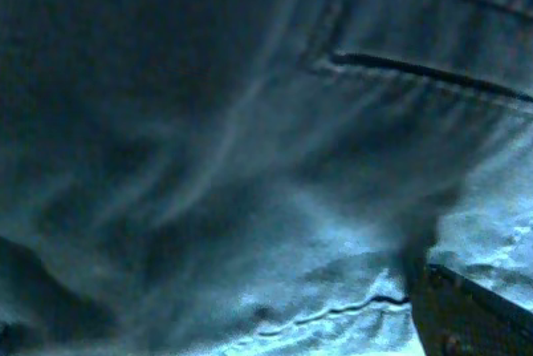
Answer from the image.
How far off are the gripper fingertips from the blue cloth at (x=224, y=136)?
approximately 1.4 inches

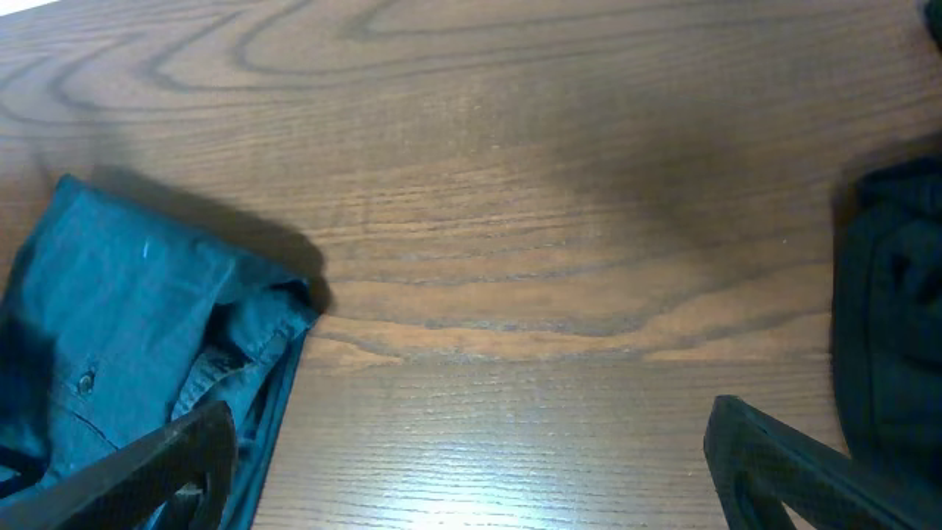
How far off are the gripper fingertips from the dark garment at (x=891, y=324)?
approximately 9.0 inches

